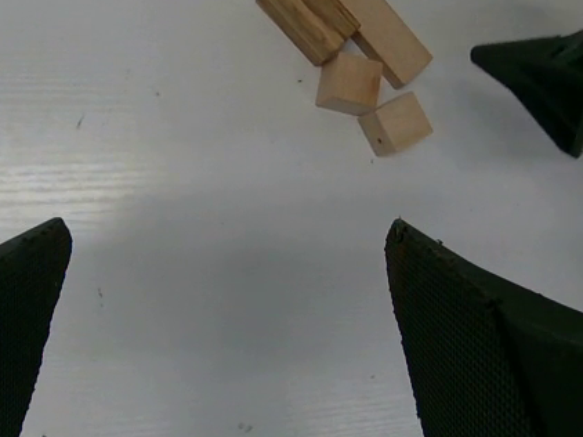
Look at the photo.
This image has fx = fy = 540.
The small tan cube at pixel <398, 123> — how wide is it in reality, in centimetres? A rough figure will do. 4 cm
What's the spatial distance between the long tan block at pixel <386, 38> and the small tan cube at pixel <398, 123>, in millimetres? 61 mm
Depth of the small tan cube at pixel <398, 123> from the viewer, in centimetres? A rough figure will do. 34 cm
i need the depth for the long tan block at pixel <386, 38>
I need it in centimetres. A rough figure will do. 36 cm
